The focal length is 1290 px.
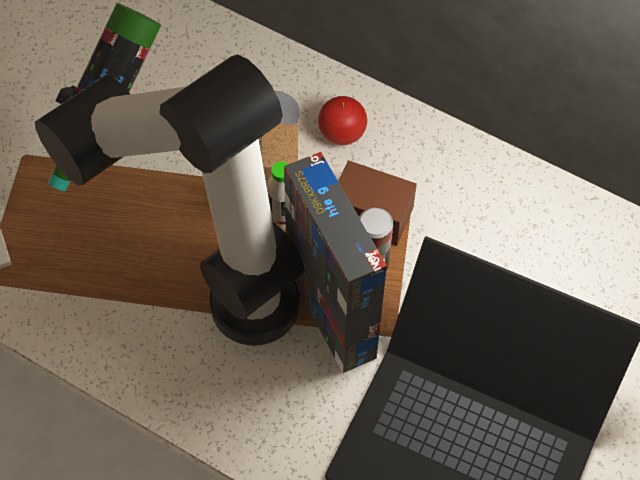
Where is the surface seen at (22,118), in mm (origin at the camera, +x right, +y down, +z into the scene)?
(-503, -206, 2186)

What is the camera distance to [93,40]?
2272 millimetres

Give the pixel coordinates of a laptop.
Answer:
(486,379)

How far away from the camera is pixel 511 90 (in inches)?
91.28

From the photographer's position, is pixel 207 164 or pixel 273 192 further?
pixel 273 192

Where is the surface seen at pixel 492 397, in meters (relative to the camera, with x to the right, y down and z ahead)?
(0.257, 0.234, 1.922)

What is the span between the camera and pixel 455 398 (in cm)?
191.9

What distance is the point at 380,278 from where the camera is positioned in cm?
173.7

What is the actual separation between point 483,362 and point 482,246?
0.237 m

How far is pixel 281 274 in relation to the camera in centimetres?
187.0

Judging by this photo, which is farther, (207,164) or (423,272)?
(423,272)

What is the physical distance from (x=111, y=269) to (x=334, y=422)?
0.435 meters

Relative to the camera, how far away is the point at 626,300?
202.0 cm

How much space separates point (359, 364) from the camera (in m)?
1.952

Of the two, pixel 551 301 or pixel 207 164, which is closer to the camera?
pixel 207 164

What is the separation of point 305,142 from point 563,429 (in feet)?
2.110

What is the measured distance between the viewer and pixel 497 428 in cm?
189.6

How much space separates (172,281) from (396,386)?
392 mm
